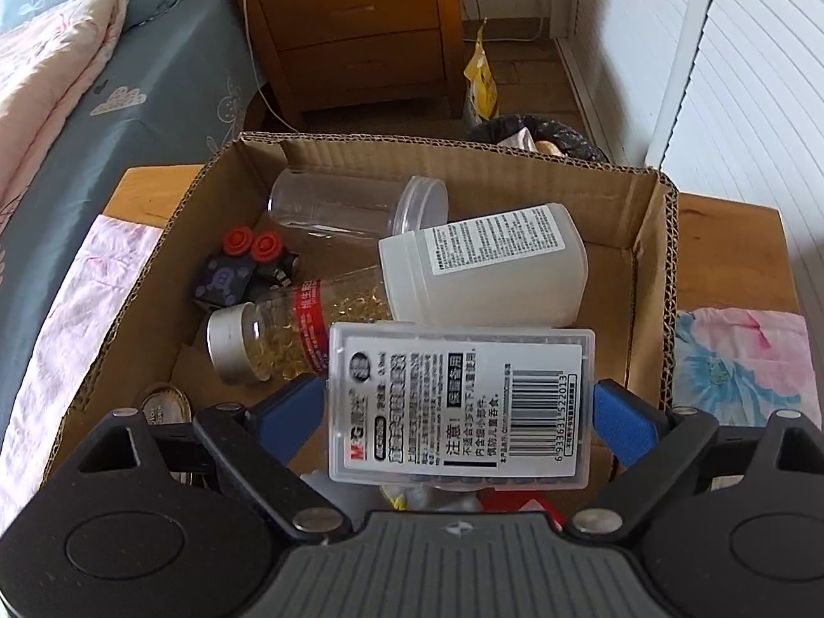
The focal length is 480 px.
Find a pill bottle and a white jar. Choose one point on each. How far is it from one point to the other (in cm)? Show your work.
Pill bottle: at (297, 327), depth ≈ 20.1 cm
White jar: at (482, 270), depth ≈ 18.8 cm
Difference across the image ≈ 8.5 cm
Depth difference = 20.1 - 18.8 = 1.3 cm
Distance = sqrt(difference across the image^2 + depth difference^2) = sqrt(8.5^2 + 1.3^2) = 8.6 cm
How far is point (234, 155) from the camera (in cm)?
26.0
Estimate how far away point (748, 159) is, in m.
0.442
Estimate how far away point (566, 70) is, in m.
1.264
